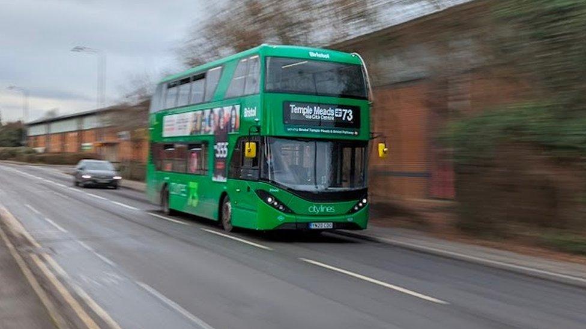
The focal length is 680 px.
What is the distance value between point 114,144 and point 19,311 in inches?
2488

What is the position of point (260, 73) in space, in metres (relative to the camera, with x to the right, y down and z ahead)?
(-0.67, -1.89, 14.12)

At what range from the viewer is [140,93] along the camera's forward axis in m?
50.6

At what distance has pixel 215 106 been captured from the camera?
1648 centimetres

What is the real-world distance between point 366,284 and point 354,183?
5.35 metres

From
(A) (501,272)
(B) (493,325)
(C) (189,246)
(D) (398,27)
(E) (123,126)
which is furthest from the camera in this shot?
(E) (123,126)

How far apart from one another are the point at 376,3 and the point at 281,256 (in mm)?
9551

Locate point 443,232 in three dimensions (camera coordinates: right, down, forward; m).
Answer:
(3.57, 1.63, 16.19)

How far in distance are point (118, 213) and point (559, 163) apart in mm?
12703

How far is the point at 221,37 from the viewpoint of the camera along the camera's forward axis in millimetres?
26141

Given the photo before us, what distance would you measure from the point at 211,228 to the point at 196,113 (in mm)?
3102

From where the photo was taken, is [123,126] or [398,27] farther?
[123,126]

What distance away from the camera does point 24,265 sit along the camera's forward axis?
10.0 metres

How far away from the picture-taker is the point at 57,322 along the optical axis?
6602 millimetres

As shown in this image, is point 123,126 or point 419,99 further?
point 123,126

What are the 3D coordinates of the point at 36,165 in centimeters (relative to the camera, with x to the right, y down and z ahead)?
(-2935, 7, 7806)

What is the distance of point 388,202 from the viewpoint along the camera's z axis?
64.5 feet

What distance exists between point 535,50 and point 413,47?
4.78m

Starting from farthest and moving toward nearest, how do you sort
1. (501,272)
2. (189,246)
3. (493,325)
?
(189,246), (501,272), (493,325)

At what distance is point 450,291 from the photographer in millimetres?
9141

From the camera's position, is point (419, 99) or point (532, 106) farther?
point (419, 99)

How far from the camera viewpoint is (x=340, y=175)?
1461 cm

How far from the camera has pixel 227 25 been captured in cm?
2528
